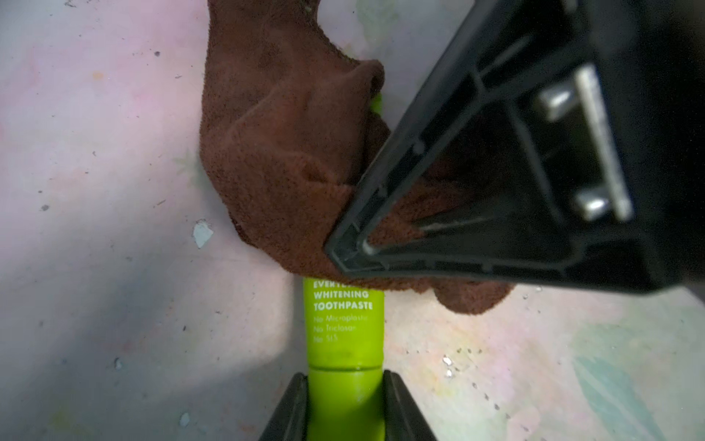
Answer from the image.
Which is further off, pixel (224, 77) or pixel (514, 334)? Pixel (224, 77)
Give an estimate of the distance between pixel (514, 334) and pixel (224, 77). Roughly 20 cm
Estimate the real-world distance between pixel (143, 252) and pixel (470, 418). Roughly 16 cm
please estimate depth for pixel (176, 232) Roughly 12 cm
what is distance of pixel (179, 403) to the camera Roughly 10 cm
